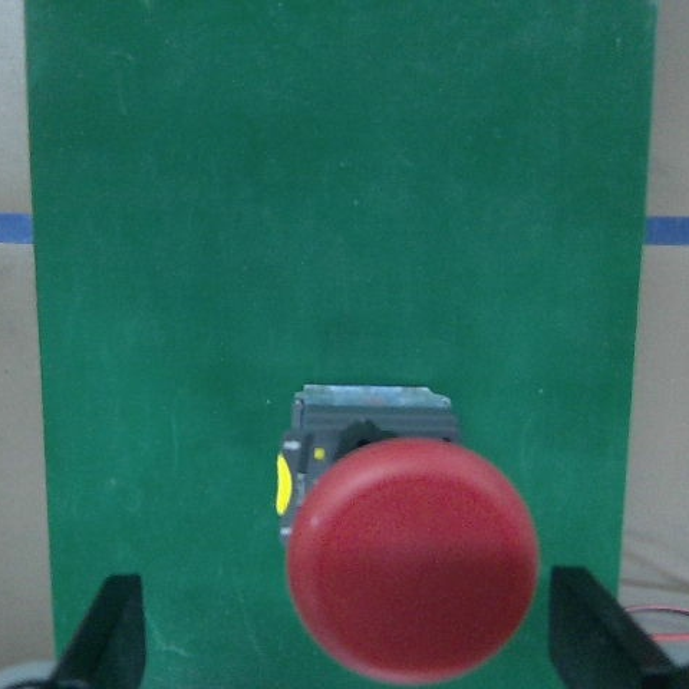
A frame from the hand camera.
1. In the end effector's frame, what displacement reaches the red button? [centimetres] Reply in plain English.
To get to the red button: 1.1 cm to the right, 2.1 cm up and 2.9 cm back.
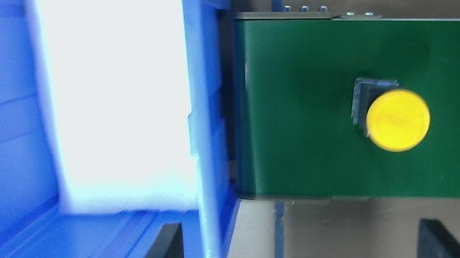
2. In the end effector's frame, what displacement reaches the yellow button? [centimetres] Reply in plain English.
To get to the yellow button: 7.2 cm to the right, 3.2 cm up and 9.3 cm forward.
